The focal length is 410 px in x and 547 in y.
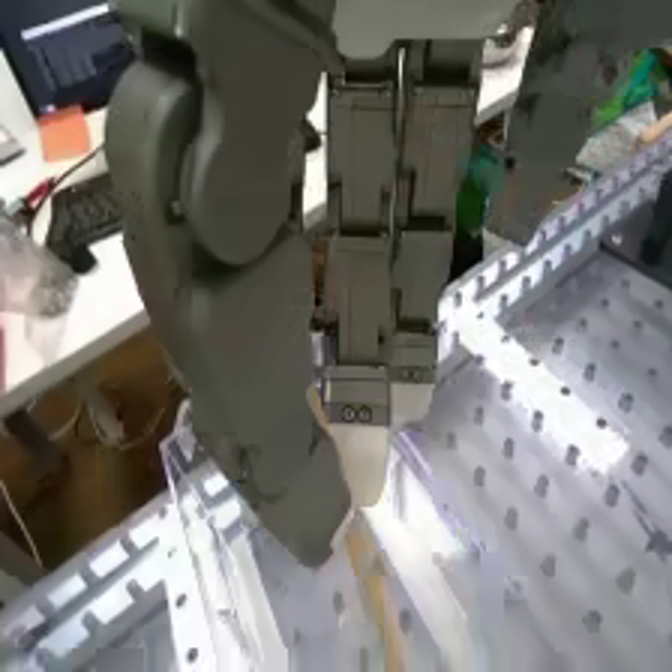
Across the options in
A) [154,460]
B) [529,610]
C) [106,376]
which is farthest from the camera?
[106,376]

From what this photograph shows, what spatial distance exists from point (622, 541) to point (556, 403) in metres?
0.07

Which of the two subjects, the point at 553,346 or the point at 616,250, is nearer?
the point at 553,346

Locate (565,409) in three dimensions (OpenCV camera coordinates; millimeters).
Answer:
(146, 37, 265)

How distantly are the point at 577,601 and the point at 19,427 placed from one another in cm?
149.3

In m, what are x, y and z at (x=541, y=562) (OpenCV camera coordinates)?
(0.106, 0.091, 0.215)

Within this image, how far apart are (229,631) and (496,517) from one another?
150 mm

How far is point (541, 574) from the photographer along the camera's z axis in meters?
0.21

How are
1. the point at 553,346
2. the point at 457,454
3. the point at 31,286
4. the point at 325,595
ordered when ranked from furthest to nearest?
the point at 31,286
the point at 553,346
the point at 457,454
the point at 325,595

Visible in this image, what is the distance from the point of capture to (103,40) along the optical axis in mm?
708

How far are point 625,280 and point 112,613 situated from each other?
1.307 feet

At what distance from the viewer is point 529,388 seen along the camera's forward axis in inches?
10.99

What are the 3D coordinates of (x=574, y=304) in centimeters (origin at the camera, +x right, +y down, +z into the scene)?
(18.1, -1.7, 31.6)

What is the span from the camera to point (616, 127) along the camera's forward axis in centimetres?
167.8

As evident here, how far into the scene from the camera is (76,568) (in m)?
0.26

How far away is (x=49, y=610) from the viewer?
248mm

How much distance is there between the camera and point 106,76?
28.59 inches

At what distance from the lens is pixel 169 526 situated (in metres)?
0.27

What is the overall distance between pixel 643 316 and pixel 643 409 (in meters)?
0.07

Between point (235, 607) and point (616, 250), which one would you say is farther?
point (616, 250)

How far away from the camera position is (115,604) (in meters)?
0.24

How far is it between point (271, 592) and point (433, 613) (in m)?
0.09

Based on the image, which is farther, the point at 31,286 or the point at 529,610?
the point at 31,286
